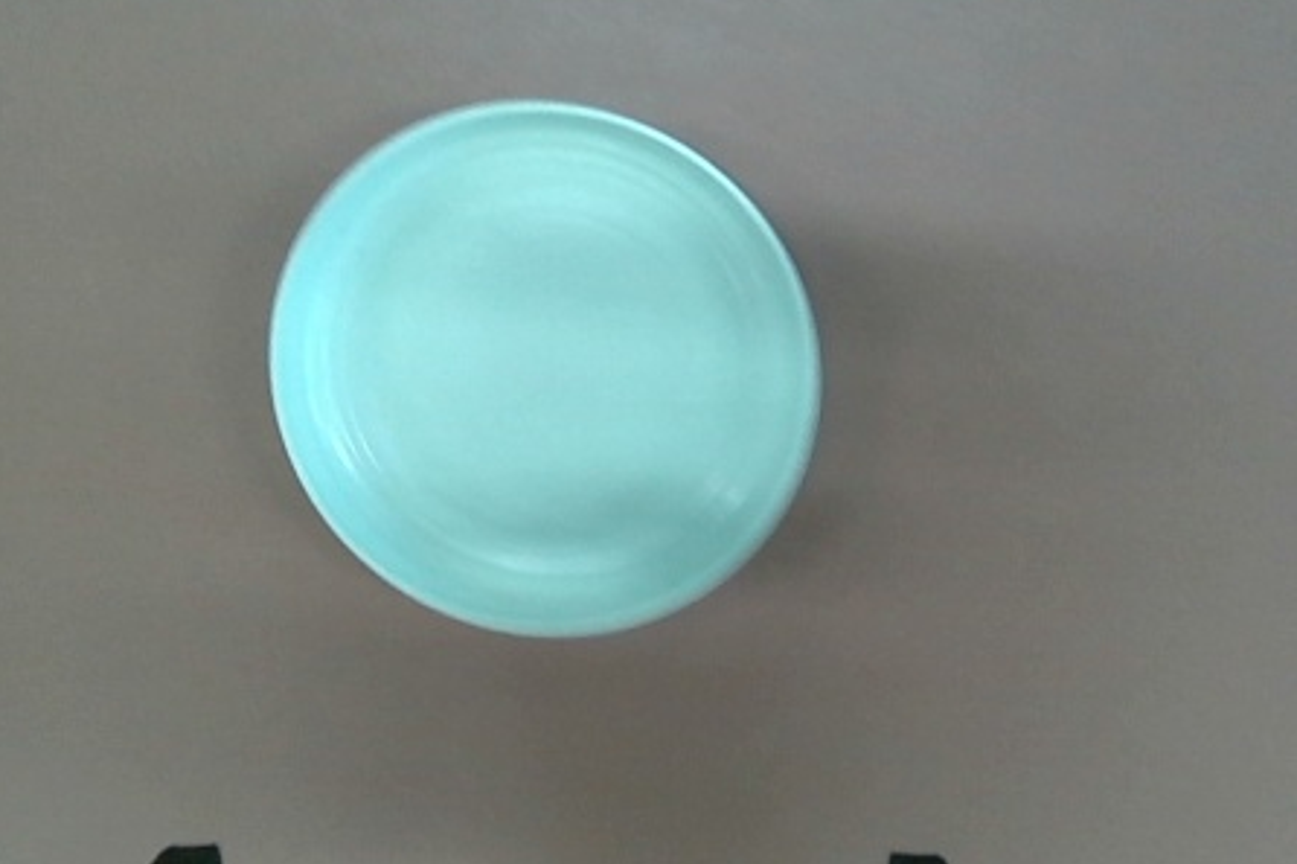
Please work out how wide the blue plate @ 548,359 is.
My estimate is 19.8 cm.
How far off is the blue plate @ 548,359 from whoever took this picture?
The depth is 42.5 cm.
